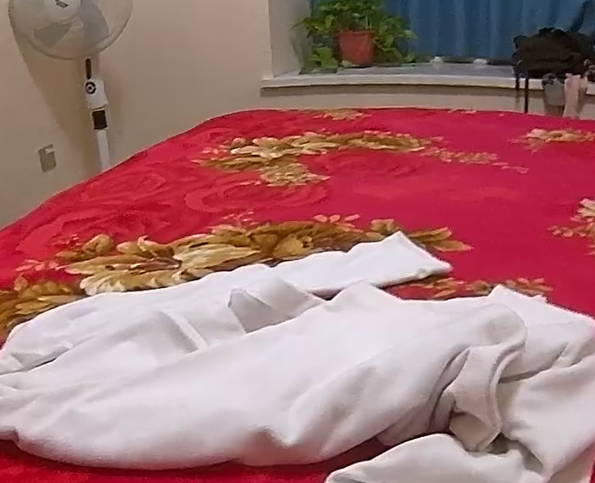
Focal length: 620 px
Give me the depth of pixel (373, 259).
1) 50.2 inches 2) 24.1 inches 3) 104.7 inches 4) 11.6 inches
2)
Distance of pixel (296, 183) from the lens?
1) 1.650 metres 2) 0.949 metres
2)
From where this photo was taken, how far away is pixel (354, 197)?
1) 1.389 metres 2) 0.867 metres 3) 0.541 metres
2)
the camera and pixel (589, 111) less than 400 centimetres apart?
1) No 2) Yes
2)
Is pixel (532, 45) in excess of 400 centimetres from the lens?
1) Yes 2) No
2)
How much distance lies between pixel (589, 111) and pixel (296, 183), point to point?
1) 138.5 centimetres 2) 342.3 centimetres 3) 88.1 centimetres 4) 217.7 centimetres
1)
